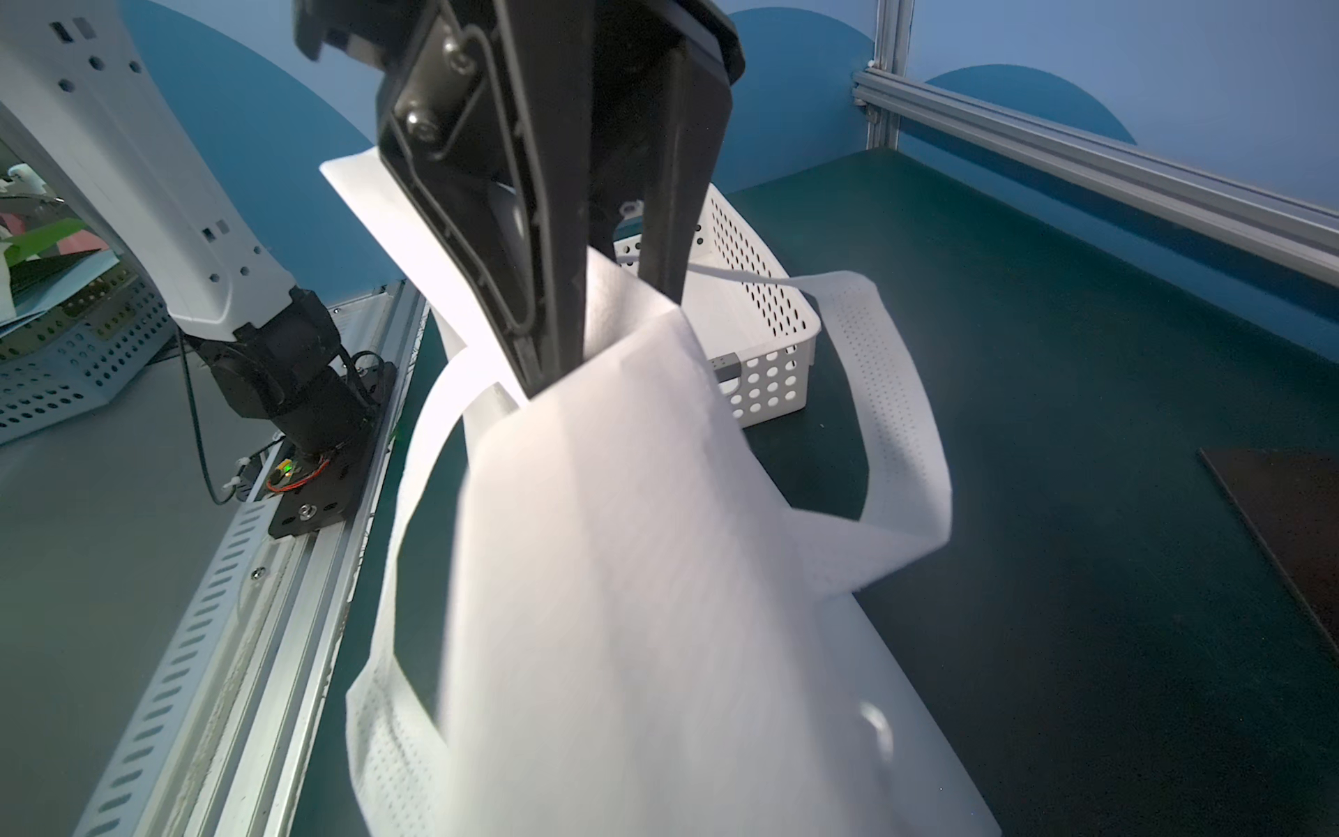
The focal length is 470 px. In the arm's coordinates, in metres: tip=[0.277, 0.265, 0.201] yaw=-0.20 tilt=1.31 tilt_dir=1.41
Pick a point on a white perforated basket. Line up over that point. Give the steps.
White perforated basket: at (755, 321)
Where the gripper would land: below the picture
Offset right in the picture ≈ 0.055 m
Offset up in the picture ≈ 0.362 m
Picture right, in the arm's axes = (cos(yaw), sin(yaw)) = (cos(-0.20), sin(-0.20)) = (0.980, -0.199)
Picture up, in the arm's axes = (-sin(yaw), cos(yaw)) = (0.199, 0.980)
Move = offset right * picture right + offset up * picture up = 0.055 * (0.980, -0.199) + 0.362 * (0.199, 0.980) = (0.126, 0.344) m
New position = tip + move = (0.277, 0.265) + (0.126, 0.344) = (0.403, 0.609) m
Length of the move = sqrt(0.126^2 + 0.344^2) = 0.366 m
Lined up already (within 0.02 m)? 0.366 >= 0.02, so no
